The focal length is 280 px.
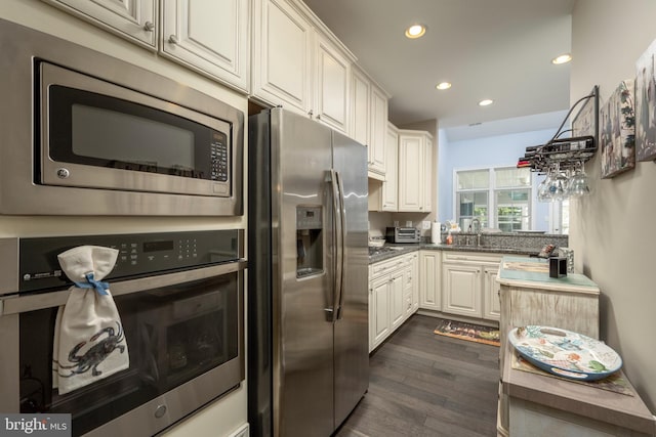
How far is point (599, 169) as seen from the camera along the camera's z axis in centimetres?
147

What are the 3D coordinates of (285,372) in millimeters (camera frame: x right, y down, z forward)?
(-194, 700, 1256)

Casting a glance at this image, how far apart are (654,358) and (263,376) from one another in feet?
4.65

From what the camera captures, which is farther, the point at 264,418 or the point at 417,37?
the point at 417,37

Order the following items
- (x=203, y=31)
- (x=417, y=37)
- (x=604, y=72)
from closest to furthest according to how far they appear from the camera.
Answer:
(x=203, y=31)
(x=604, y=72)
(x=417, y=37)

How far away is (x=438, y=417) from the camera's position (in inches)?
71.1

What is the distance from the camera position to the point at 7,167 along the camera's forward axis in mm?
626

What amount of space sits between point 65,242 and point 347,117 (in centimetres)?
195

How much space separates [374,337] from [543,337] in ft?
5.15

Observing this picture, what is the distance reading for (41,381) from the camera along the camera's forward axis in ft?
2.20

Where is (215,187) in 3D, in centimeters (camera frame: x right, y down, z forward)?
(-44, -12, 108)

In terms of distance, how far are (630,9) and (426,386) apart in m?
2.41

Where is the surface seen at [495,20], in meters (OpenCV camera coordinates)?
(1.29, -1.52, 2.12)

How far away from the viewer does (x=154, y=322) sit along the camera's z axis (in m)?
0.89

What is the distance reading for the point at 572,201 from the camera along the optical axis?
2010 mm

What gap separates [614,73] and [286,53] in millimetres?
1586

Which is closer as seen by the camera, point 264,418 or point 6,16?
point 6,16

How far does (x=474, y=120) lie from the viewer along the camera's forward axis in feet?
14.2

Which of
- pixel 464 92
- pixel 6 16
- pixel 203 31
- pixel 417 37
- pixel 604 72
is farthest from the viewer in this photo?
pixel 464 92

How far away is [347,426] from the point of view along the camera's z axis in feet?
5.69

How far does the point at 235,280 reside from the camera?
1.17 metres

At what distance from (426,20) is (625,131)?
5.33 ft

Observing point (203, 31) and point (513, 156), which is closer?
point (203, 31)
